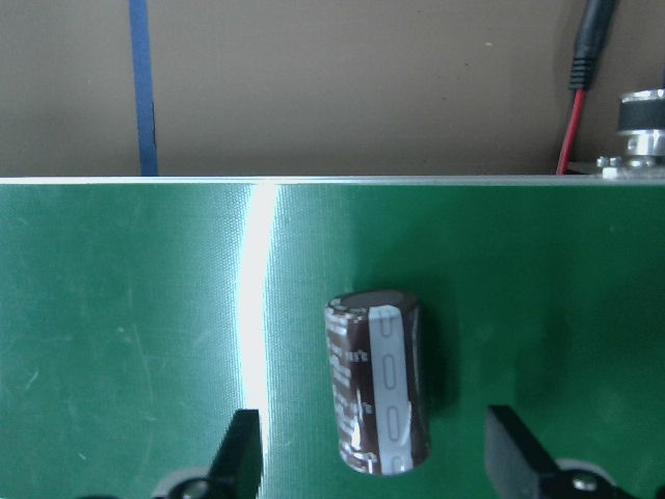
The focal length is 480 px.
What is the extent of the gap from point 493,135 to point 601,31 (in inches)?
2.18

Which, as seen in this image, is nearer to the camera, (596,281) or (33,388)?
(596,281)

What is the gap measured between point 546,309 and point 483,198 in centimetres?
4.1

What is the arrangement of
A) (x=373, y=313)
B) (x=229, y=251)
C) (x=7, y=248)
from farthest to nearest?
(x=7, y=248)
(x=229, y=251)
(x=373, y=313)

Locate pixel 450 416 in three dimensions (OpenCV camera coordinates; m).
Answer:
(0.039, 0.060, 0.170)

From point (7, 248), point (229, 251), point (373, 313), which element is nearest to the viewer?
point (373, 313)

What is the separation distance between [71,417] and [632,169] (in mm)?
238

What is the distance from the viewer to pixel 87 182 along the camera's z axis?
0.618 feet

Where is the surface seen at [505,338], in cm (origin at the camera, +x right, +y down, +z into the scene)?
(5.6, 3.1, 16.0)

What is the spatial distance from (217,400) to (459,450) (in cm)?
9.5

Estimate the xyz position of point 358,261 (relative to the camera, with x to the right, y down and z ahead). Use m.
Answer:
(0.007, 0.005, 0.167)

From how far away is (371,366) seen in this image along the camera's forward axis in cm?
14.9

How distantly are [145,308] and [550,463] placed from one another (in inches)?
5.99

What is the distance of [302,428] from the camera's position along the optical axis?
185mm

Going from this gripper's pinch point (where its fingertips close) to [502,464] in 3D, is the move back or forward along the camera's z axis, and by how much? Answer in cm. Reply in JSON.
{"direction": "back", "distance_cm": 2.5}

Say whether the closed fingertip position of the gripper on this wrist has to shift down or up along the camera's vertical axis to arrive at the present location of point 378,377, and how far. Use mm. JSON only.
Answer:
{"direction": "up", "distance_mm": 19}

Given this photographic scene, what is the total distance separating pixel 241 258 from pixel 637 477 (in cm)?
15.4

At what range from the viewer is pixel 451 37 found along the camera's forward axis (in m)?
0.208

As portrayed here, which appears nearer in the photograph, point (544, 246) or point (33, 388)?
point (544, 246)

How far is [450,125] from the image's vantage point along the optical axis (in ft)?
0.703

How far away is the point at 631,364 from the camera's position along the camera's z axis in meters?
0.152

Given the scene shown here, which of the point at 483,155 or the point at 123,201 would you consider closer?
the point at 123,201

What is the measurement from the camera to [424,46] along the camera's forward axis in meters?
0.211

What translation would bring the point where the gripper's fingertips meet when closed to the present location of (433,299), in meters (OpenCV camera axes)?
(0.022, -0.042, 0.004)

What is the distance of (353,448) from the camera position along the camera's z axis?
6.15 inches

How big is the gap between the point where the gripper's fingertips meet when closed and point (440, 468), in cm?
3.6

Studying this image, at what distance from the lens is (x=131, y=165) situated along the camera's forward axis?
257 mm
